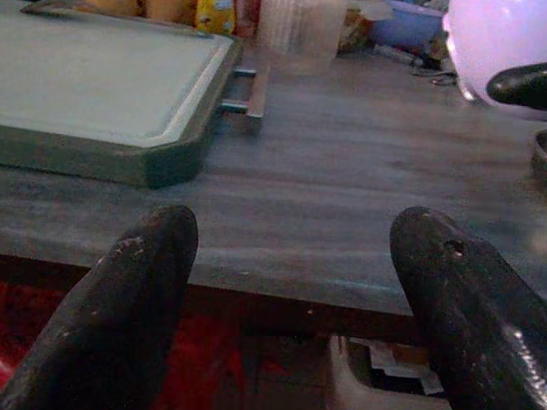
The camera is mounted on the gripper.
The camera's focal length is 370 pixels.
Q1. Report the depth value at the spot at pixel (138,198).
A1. 19.0 cm

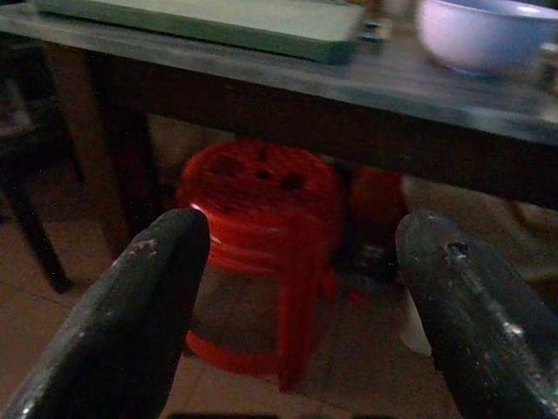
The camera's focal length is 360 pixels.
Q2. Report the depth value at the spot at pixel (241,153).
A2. 66.0 cm

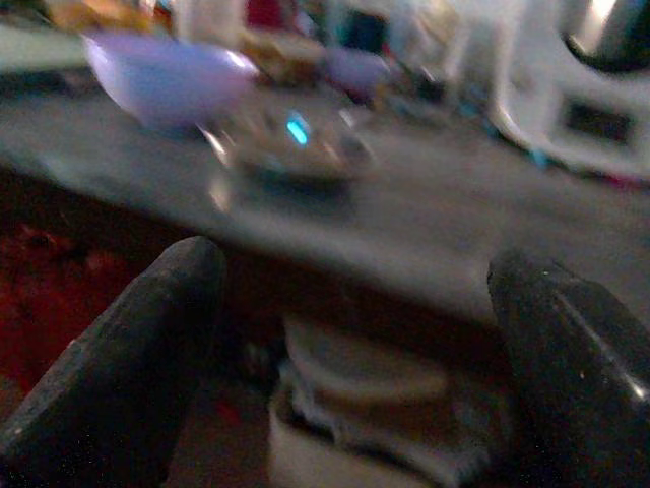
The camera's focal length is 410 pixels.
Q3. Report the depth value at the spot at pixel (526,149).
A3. 56.1 cm

